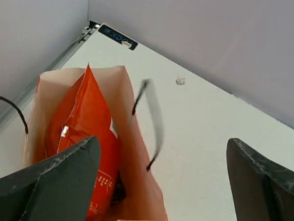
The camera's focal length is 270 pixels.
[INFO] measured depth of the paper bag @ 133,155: 37.7 cm
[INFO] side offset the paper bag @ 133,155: 4.8 cm to the left
